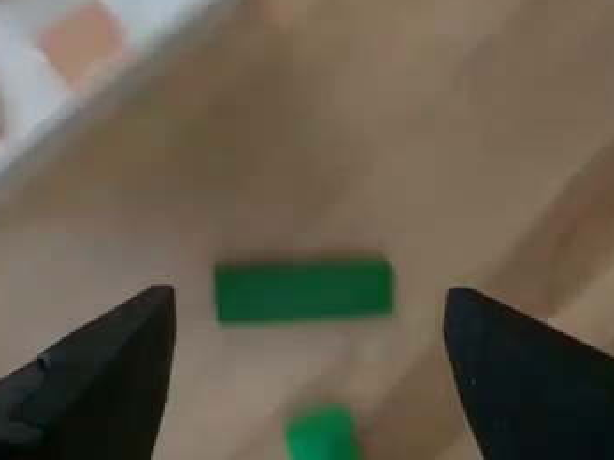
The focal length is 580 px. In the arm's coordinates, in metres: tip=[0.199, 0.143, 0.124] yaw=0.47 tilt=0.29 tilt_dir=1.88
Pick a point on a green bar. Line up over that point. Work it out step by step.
Green bar: at (302, 290)
Spot straight below the gripper: (277, 241)
Error right in the image ≈ 0.010 m
Error up in the image ≈ -0.018 m
Image right, in the arm's axes = (cos(yaw), sin(yaw)) = (cos(0.47), sin(0.47)) = (0.892, 0.453)
Image up, in the arm's axes = (-sin(yaw), cos(yaw)) = (-0.453, 0.892)
Move = error right × image right + error up × image up = 0.010 × (0.892, 0.453) + (-0.018) × (-0.453, 0.892) = (0.017, -0.012) m
New position = tip + move = (0.199, 0.143) + (0.017, -0.012) = (0.216, 0.131) m
Distance to move = √(0.017² + (-0.012)²) = 0.021 m
Lined up before moving (within 0.02 m)? 0.021 ≥ 0.02, so no
